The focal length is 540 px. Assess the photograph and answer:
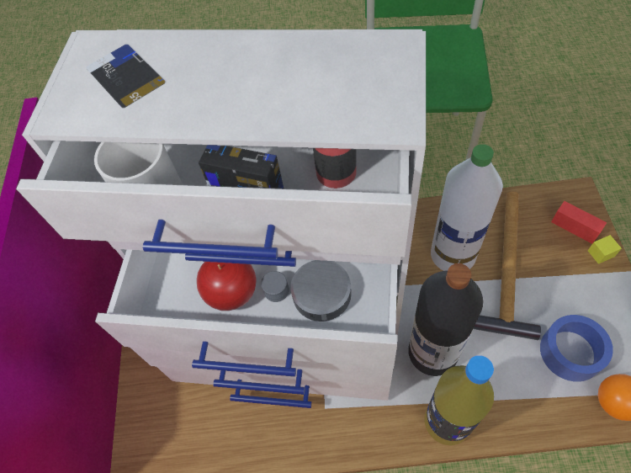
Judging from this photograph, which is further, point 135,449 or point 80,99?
point 135,449

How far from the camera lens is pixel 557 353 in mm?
902

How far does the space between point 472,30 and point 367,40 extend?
1.61m

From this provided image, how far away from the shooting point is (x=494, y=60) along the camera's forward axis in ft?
8.38

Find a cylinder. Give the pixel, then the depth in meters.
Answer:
[275,286], 0.770 meters

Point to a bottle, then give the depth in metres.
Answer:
[466,209], 0.857 metres

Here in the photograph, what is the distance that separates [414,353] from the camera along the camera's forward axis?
0.92 meters

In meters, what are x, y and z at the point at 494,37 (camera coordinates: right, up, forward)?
(0.865, 0.963, 2.630)

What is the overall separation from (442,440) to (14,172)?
29.74 inches

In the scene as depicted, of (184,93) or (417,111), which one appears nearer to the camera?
(417,111)

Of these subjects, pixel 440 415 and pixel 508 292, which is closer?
pixel 440 415

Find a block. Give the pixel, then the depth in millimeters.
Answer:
(578,222), 1034 millimeters

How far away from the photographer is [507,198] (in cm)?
109.5

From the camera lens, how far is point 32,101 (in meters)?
0.81

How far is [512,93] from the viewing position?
243.8 centimetres

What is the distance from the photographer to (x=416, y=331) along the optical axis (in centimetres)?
84.2

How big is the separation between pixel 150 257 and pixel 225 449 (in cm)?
35.4

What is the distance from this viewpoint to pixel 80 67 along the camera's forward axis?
0.59m

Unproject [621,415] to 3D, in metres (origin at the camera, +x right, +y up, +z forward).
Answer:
(0.475, -0.278, 0.850)

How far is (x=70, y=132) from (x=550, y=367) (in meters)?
0.82
